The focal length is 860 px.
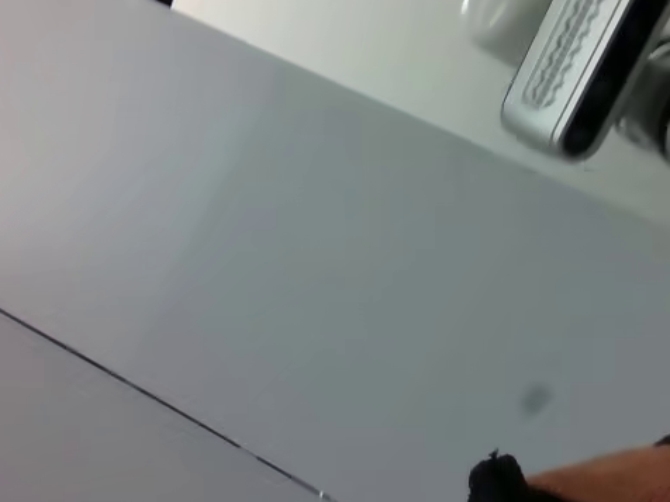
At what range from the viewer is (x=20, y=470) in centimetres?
70.4

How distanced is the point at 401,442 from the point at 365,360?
85 mm

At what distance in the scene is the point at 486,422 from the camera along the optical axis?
2.662ft

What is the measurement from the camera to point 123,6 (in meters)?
0.914

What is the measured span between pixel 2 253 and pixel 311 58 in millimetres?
1224

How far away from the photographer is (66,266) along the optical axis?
3.021 feet

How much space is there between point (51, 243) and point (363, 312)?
0.351 metres

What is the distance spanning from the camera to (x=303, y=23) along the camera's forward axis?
6.676 feet

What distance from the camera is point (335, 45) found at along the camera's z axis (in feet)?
6.607

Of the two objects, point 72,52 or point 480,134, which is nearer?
point 72,52

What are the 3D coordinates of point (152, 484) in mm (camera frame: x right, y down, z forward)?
(-159, 204, 754)

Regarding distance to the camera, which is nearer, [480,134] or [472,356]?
[472,356]

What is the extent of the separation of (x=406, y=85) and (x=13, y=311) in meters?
1.238

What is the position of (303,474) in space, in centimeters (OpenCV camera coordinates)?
(-3.1, 22.2, 85.2)

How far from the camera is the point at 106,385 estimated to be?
0.878m

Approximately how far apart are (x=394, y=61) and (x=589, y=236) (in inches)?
49.77

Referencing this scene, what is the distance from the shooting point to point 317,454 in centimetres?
84.7

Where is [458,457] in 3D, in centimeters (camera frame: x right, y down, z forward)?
(11.6, 19.6, 81.6)

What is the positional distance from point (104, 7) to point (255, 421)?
46.7cm

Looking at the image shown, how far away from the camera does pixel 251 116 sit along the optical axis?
2.864 feet
